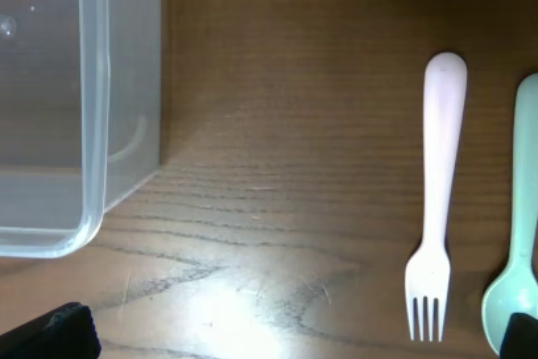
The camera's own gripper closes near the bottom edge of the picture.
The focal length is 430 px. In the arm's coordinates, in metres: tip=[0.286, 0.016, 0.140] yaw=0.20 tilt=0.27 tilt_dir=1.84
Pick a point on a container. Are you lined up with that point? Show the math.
Container: at (20, 31)
Going straight down, the gripper lands at: (298, 204)
Error right in the image ≈ -0.153 m
Error up in the image ≈ 0.096 m
Image right, in the arm's axes = (cos(yaw), sin(yaw)) = (cos(0.20), sin(0.20)) = (0.980, 0.199)
Image up, in the arm's axes = (-sin(yaw), cos(yaw)) = (-0.199, 0.980)
Move = error right × image right + error up × image up = -0.153 × (0.980, 0.199) + 0.096 × (-0.199, 0.980) = (-0.169, 0.064) m
Goal = tip + move = (0.286, 0.016) + (-0.169, 0.064) = (0.117, 0.080) m
Distance to move = √((-0.169)² + 0.064²) = 0.181 m
Lined up (within 0.02 m)? 0.181 ≥ 0.02, so no
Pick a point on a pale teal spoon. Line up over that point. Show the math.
Pale teal spoon: at (512, 296)
Going straight down, the gripper lands at: (298, 204)
Error right in the image ≈ 0.123 m
Error up in the image ≈ -0.051 m
Image right, in the arm's axes = (cos(yaw), sin(yaw)) = (cos(0.20), sin(0.20)) = (0.980, 0.199)
Image up, in the arm's axes = (-sin(yaw), cos(yaw)) = (-0.199, 0.980)
Move = error right × image right + error up × image up = 0.123 × (0.980, 0.199) + (-0.051) × (-0.199, 0.980) = (0.131, -0.026) m
Goal = tip + move = (0.286, 0.016) + (0.131, -0.026) = (0.417, -0.010) m
Distance to move = √(0.131² + (-0.026)²) = 0.134 m
Lined up to begin with (within 0.02 m)? 0.134 ≥ 0.02, so no
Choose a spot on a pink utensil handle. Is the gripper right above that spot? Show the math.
Pink utensil handle: at (445, 94)
Going straight down, the gripper lands at: (298, 204)
Error right in the image ≈ 0.077 m
Error up in the image ≈ 0.062 m
Image right, in the arm's axes = (cos(yaw), sin(yaw)) = (cos(0.20), sin(0.20)) = (0.980, 0.199)
Image up, in the arm's axes = (-sin(yaw), cos(yaw)) = (-0.199, 0.980)
Move = error right × image right + error up × image up = 0.077 × (0.980, 0.199) + 0.062 × (-0.199, 0.980) = (0.063, 0.076) m
Goal = tip + move = (0.286, 0.016) + (0.063, 0.076) = (0.349, 0.092) m
Distance to move = √(0.063² + 0.076²) = 0.099 m
Lined up (within 0.02 m)? 0.099 ≥ 0.02, so no
